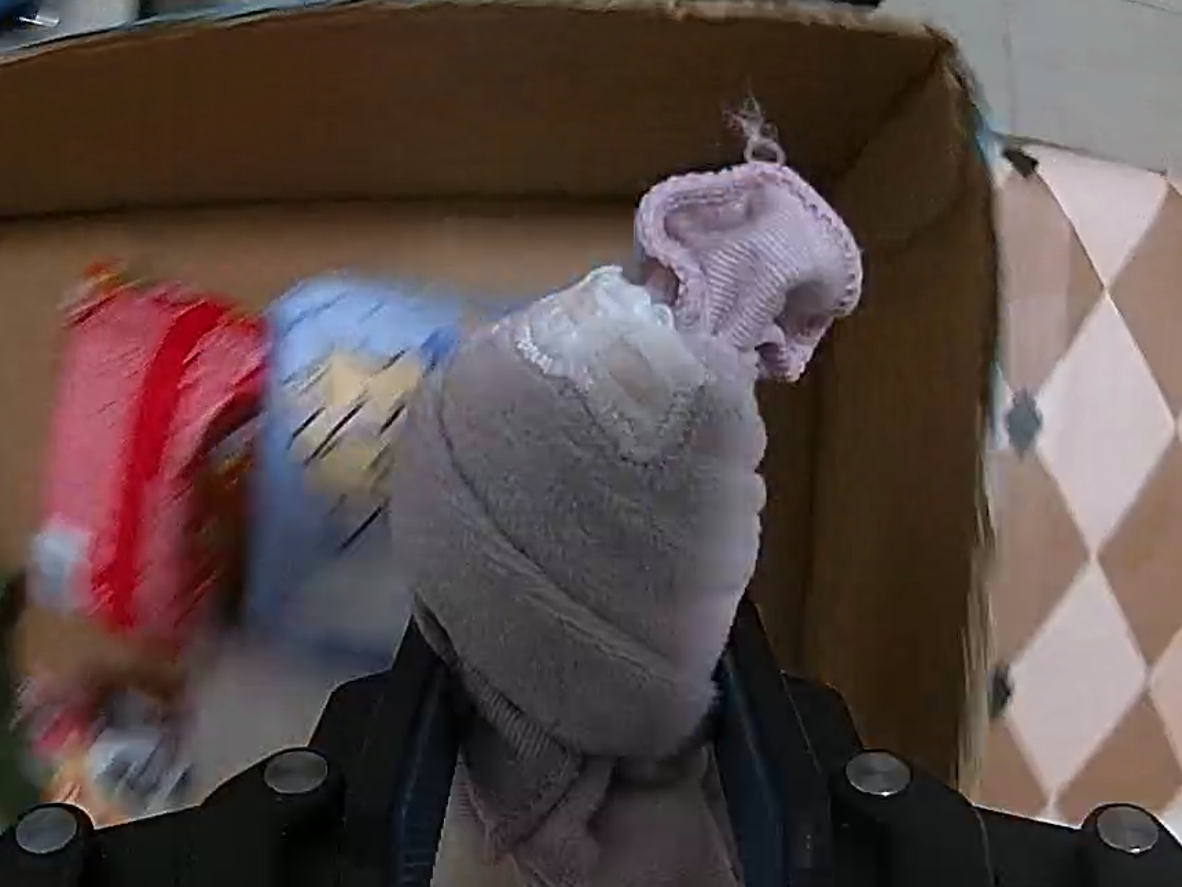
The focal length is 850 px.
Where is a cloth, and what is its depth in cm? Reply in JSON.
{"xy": [577, 493], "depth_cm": 8.4}
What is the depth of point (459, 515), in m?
0.088
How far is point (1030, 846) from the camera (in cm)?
6.2
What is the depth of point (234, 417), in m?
0.227
